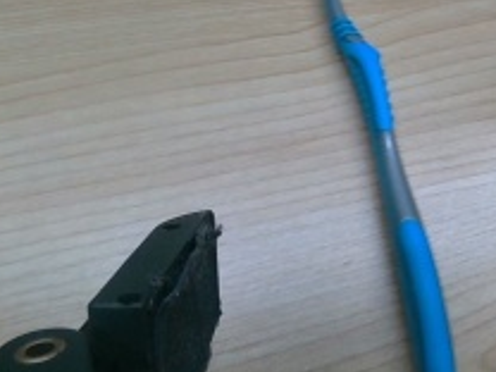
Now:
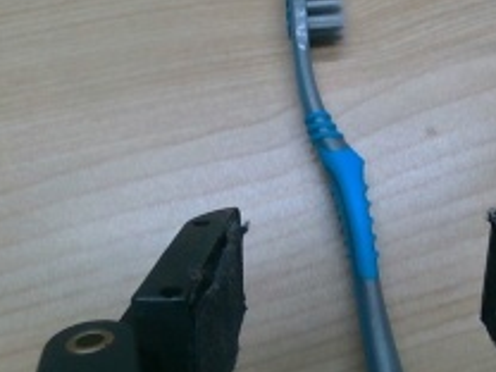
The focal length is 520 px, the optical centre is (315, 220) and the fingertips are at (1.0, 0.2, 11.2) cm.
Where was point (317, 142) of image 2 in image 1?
[341, 40]
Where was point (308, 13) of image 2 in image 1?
out of view
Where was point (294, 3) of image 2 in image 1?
out of view
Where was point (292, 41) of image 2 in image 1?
out of view
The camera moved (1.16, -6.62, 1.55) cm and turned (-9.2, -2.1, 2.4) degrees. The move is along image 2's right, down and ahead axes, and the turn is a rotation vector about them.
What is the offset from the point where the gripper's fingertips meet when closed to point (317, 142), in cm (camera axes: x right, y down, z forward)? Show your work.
Same point in image 1: (341, 40)
Lens distortion: small
With the camera's turn undone = (341, 40) rotated by (9.2, 2.1, -2.4) degrees = (353, -62)
Shift in y = -62 - 142 = -204 px
Pixels from centre = -62 - 220 = -282 px
Depth = (focal length * move down - pixels from centre * move ahead) / shift = (520 * (-6.62) - (-282) * 1.55) / (-204) = (-3442.4 - (-437.1)) / (-204) = -3005.3 / (-204) = 14.7 cm
Right of the camera = (x - centre x) * depth / focal length = (317 - 315) * 14.7 / 520 = 0.1 cm
Down from the camera = (y - centre y) * depth / focal length = (142 - 220) * 14.7 / 520 = -2.2 cm
From the fingertips = (right, down, depth) - fingertips = (0.1, -2.2, 14.7) - (1.0, 0.2, 11.2) = (-0.9, -2.4, 3.5) cm
Between the fingers? no
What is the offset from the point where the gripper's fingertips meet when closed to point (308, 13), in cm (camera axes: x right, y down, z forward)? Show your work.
Same point in image 1: out of view, so can't triangulate
Depth: about 16.0 cm
Right of the camera = (x - centre x) * depth / focal length = (308 - 315) * 16.0 / 520 = -0.2 cm
Down from the camera = (y - centre y) * depth / focal length = (13 - 220) * 16.0 / 520 = -6.4 cm
From the fingertips = (right, down, depth) - fingertips = (-0.2, -6.4, 16.0) - (1.0, 0.2, 11.2) = (-1.2, -6.6, 4.8) cm
Between the fingers? no
